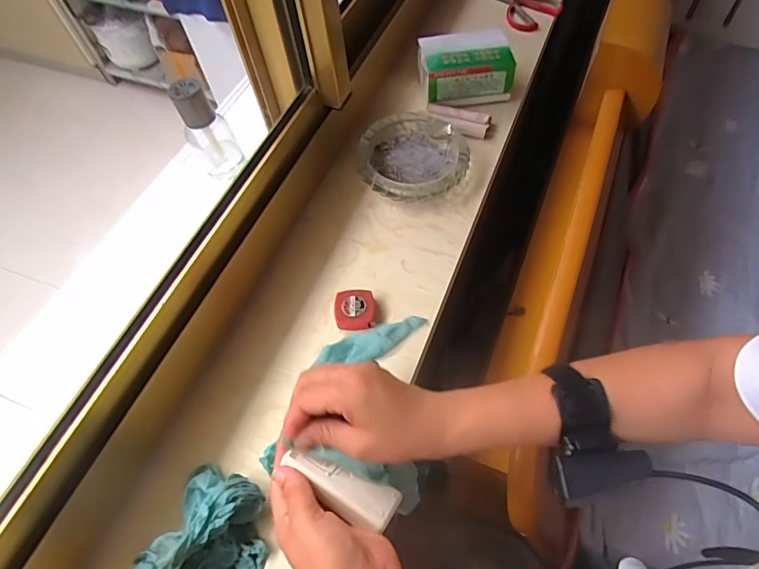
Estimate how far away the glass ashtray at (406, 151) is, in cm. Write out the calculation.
Edge pixels: (357, 156), (470, 156)
Actual size ≈ 15.5 cm
Size in the image = 470 − 357 = 113 px
Focal length ≈ 440 px
Depth = focal length × actual size ÷ size in the image = 440 × 15.5 ÷ 113 = 60.4 cm
